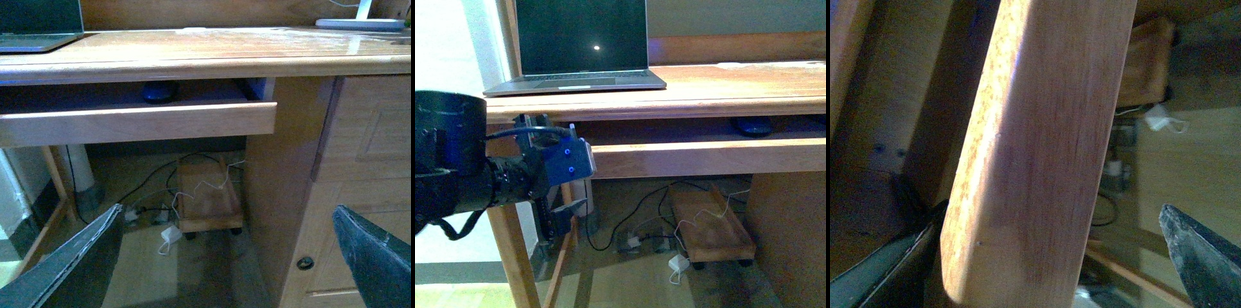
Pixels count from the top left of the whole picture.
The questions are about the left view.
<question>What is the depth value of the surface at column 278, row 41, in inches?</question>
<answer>It's about 19.2 inches away.</answer>
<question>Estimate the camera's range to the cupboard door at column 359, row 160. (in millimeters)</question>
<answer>It's about 451 millimeters away.</answer>
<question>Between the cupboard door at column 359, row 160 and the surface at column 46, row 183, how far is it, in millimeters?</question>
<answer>About 1098 millimeters.</answer>
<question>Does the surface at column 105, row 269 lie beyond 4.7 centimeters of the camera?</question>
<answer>yes</answer>
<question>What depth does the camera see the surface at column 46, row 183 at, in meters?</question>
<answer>Looks like 1.036 meters.</answer>
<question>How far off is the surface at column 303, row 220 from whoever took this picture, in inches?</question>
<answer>Close to 20.7 inches.</answer>
